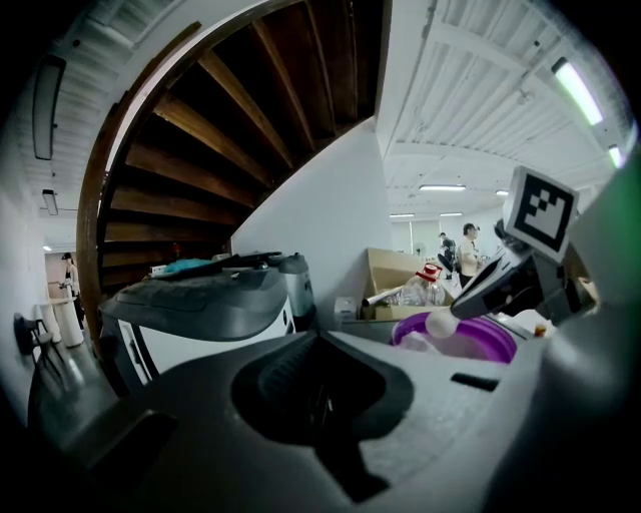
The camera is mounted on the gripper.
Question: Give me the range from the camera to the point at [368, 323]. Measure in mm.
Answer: About 517 millimetres.

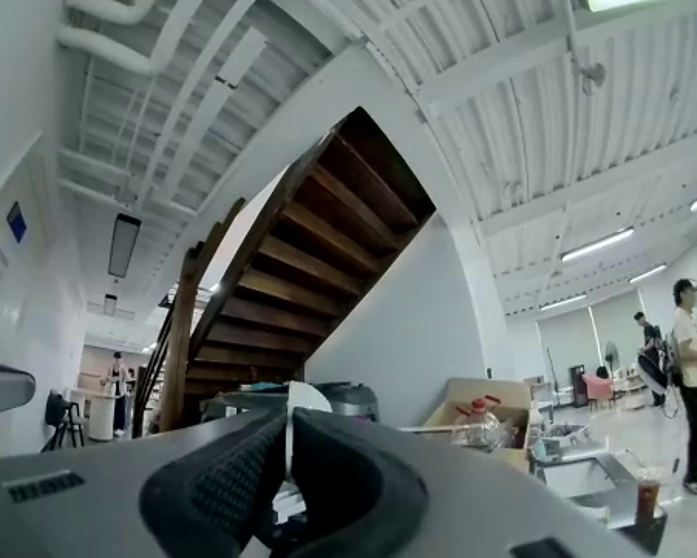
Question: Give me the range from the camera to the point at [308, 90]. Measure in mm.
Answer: About 955 millimetres.

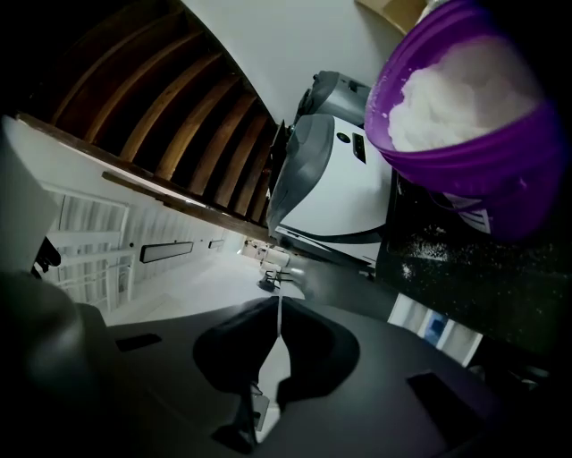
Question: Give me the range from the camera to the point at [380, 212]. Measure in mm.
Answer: About 377 millimetres.

